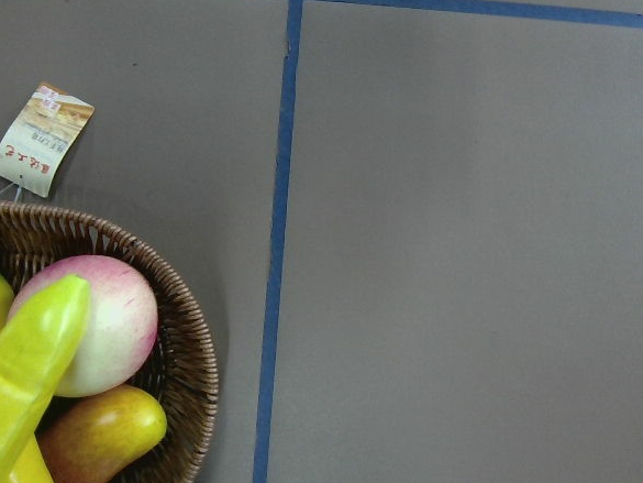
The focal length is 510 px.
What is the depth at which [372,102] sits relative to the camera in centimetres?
36.0

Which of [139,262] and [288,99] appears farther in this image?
[288,99]

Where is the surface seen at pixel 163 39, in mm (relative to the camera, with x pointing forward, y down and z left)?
(355, -143, 112)

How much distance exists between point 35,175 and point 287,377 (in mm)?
224

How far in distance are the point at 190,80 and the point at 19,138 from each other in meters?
0.12

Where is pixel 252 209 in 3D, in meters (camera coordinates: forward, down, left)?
(0.360, -0.023, 0.049)

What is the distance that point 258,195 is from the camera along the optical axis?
0.36 metres

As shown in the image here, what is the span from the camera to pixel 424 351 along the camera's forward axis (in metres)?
0.37

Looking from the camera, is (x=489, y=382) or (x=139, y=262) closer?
(x=139, y=262)

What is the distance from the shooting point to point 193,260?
36.0cm

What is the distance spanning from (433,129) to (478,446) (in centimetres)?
23.0

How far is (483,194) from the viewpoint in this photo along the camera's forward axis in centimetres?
36.5

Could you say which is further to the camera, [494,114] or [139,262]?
[494,114]

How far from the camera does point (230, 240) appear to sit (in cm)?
36.0

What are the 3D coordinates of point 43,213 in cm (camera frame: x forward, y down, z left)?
(31.1, -1.7, 17.1)

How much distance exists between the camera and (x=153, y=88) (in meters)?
0.35

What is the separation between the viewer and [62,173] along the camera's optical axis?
1.164 feet

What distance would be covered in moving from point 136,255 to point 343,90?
0.18 m

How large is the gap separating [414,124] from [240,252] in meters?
0.15

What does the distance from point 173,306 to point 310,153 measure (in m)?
0.14

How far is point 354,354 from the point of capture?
14.40 inches
